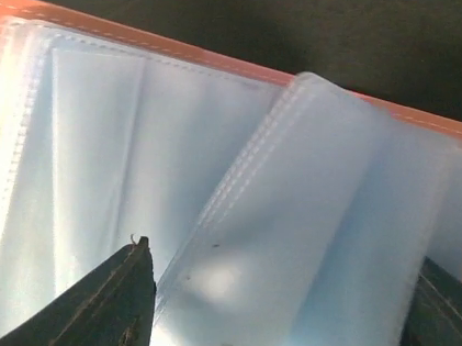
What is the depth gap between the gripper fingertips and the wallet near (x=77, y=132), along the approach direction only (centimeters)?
1.6cm.

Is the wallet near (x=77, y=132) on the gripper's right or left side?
Left.

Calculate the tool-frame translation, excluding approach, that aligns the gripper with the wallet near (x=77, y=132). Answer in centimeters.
4.4cm to the left / 2.5cm up.

